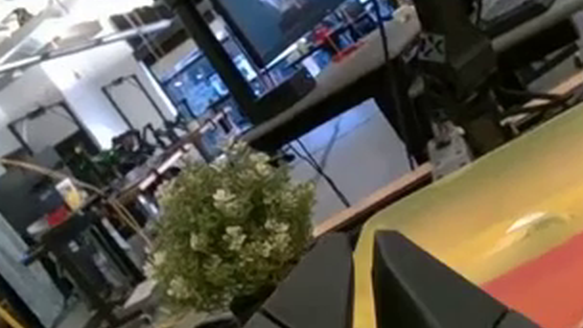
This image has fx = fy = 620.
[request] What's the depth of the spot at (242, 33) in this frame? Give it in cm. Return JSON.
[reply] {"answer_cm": 117.7}
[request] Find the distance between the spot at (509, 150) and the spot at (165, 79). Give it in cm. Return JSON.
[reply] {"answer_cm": 457.1}
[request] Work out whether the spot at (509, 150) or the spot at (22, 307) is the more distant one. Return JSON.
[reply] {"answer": "spot at (22, 307)"}
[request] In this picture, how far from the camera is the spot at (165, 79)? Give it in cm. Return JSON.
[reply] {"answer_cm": 496.3}
